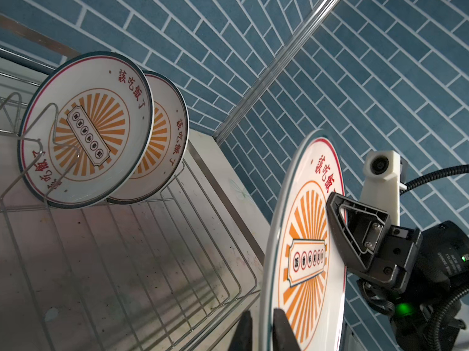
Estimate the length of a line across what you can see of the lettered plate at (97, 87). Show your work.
Actual span ≈ 18.5 cm
Edges: (48, 204), (123, 56)
Apparent span = √((123 - 48)² + (204 - 56)²) = 166 px
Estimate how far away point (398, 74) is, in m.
0.592
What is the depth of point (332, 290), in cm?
18.8
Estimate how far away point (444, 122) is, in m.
0.551
